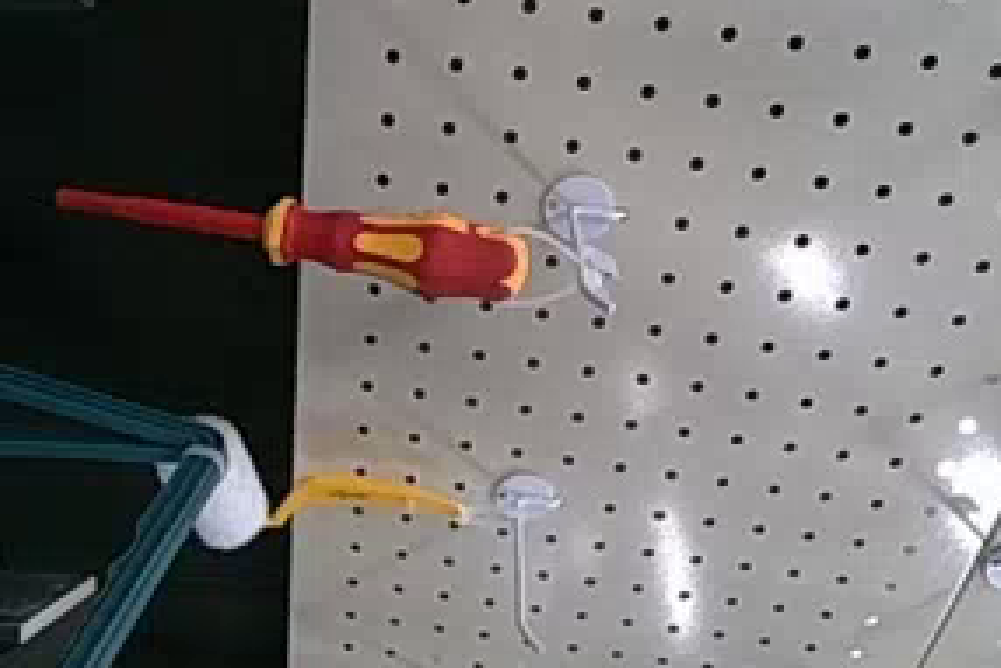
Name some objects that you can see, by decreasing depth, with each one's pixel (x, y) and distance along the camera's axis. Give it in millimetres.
1. metal pegboard hook: [523, 498], 432 mm
2. yellow curved plastic part: [313, 491], 423 mm
3. metal pegboard hook: [579, 211], 361 mm
4. yellow curved plastic part: [383, 246], 291 mm
5. yellow curved plastic part: [274, 229], 288 mm
6. red screwdriver: [432, 257], 287 mm

